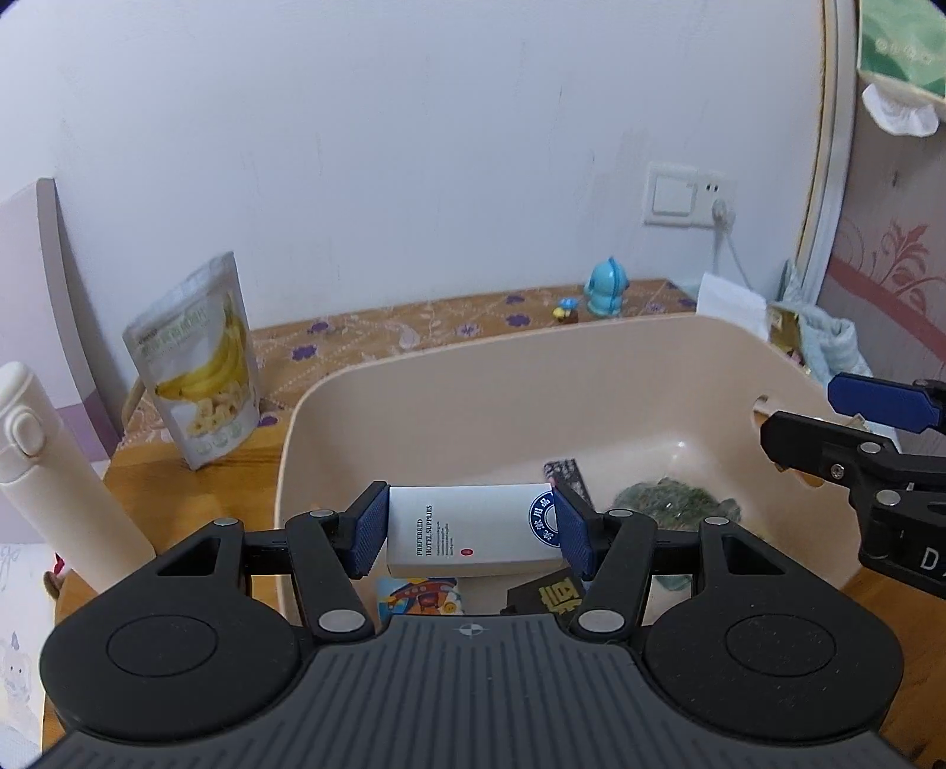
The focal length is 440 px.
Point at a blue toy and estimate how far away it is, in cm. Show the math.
Location: (606, 284)
Edge pixels: (588, 280), (623, 292)
Size in pixels = sqrt((623 - 588)^2 + (292 - 280)^2) = 37 px
True size: about 4.4 cm
Distance from the camera = focal length * true size / size in pixels = 440 * 4.4 / 37 = 52.3 cm
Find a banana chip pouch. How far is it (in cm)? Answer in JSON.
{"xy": [188, 345], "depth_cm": 29.3}
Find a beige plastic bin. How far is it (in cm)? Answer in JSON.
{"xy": [642, 398], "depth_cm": 30.6}
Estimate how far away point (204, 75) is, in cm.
32.7
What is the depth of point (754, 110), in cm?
47.6
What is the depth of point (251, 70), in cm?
34.3
